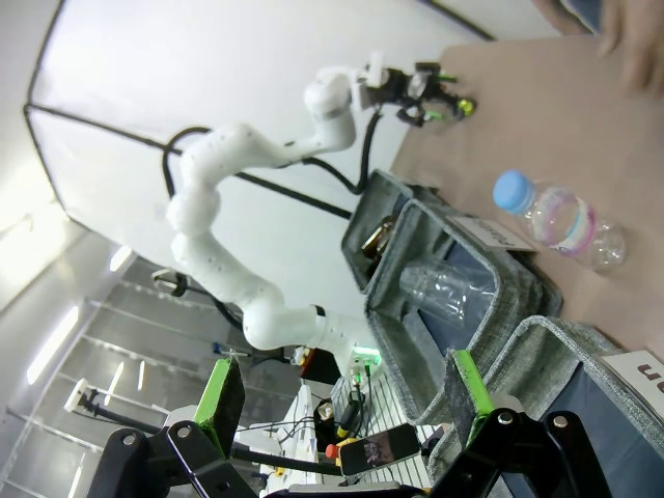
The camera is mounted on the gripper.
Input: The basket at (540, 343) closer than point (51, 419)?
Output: Yep.
